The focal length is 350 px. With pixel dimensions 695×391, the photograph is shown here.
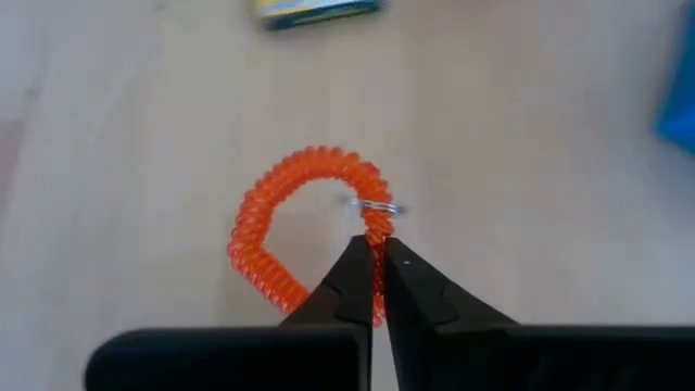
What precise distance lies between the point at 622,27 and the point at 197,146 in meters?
0.275

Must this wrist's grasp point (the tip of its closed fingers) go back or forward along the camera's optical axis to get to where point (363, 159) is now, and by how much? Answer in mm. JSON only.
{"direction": "forward", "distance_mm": 71}

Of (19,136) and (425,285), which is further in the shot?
(19,136)

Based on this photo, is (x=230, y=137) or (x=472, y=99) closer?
(x=230, y=137)

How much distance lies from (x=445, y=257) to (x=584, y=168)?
9.9 cm

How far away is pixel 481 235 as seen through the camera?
0.575ft

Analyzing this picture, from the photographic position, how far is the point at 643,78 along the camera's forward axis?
0.219m

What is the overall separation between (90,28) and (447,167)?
20.2cm

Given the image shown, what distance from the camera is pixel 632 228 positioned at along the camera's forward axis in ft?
0.612

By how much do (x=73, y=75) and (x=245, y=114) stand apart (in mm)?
88

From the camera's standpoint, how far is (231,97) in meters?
0.181

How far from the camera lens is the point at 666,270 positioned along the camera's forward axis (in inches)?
7.15

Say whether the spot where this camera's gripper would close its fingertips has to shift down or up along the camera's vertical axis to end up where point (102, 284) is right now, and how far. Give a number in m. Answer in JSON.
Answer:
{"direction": "down", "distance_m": 0.020}

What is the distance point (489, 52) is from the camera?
21.0 centimetres

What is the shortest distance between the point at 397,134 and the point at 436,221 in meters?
0.050

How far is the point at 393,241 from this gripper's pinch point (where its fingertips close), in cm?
1.1

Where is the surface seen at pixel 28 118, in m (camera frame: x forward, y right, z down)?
(0.166, -0.151, -0.035)

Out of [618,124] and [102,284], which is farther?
[618,124]

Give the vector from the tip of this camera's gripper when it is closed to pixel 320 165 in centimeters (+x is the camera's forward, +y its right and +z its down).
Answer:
(0.0, -1.8, -2.7)

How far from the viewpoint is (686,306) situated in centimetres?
17.7

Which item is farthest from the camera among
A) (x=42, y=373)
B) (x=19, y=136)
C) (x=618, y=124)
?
(x=618, y=124)

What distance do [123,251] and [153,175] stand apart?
3.7 cm

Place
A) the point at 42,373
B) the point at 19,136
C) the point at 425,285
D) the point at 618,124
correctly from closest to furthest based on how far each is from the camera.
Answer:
the point at 425,285 < the point at 42,373 < the point at 19,136 < the point at 618,124

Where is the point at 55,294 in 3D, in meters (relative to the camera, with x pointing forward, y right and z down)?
(0.145, -0.121, 0.042)

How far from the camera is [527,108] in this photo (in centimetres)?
20.2

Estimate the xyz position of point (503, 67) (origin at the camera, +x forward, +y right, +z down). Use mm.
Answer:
(208, 94, -75)

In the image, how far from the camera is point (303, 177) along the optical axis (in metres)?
0.110
